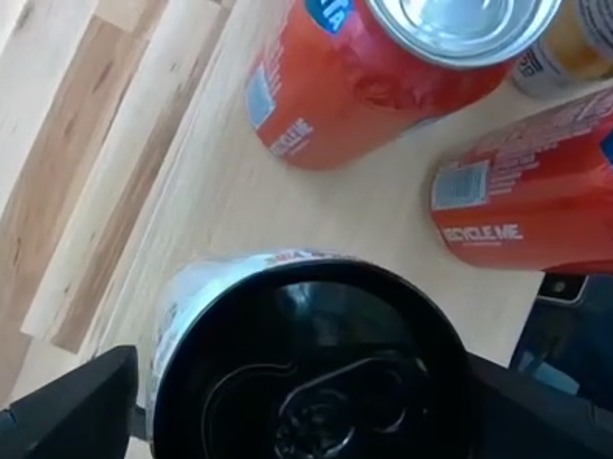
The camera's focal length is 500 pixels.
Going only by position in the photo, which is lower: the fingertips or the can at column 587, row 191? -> the fingertips
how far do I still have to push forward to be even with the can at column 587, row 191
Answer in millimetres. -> 57 millimetres
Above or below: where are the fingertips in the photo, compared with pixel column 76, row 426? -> above
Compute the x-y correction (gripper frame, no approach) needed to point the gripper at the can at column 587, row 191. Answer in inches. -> 3.8 inches right, then 1.1 inches up
